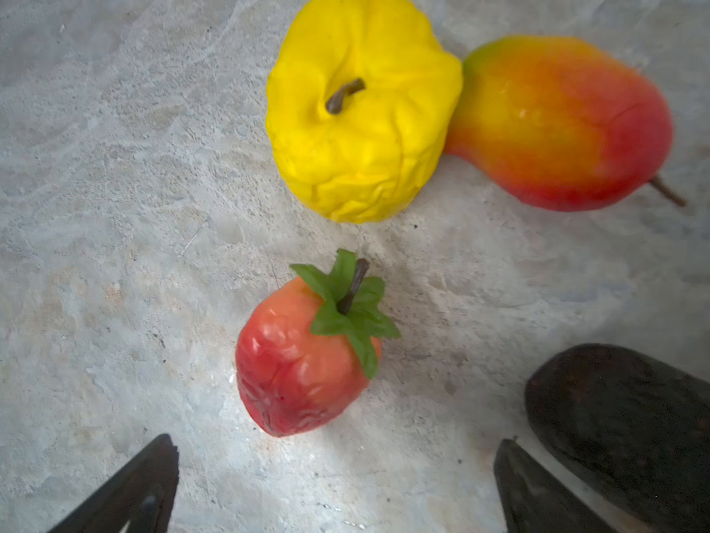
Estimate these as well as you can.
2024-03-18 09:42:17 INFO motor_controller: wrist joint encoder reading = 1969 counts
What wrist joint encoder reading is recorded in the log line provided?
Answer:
The recorded wrist joint encoder reading is 1969 counts.
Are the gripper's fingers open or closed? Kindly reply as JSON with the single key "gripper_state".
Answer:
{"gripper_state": "open"}
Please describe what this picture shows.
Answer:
The picture shows a yellow wrinkled fruit-like object, a red and yellow pear-shaped or mango-like fruit, a red strawberry-like fruit with green leaves, and a dark elongated object on a mottled grey surface, with two dark gripper fingers at the lower edge.
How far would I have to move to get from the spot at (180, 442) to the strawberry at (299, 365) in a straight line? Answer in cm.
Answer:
about 11 centimetres
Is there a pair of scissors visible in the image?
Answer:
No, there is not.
